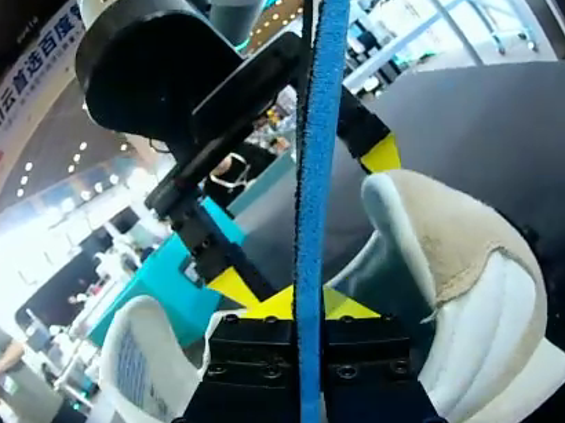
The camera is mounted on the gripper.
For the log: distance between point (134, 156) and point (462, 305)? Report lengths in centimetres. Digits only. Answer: 706.5
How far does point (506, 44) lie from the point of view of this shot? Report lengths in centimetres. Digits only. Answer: 191.7
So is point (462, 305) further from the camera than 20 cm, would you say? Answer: No
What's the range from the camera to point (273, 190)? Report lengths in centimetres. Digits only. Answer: 94.1
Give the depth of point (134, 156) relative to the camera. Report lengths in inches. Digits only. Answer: 239.3
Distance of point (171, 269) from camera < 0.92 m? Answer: Yes
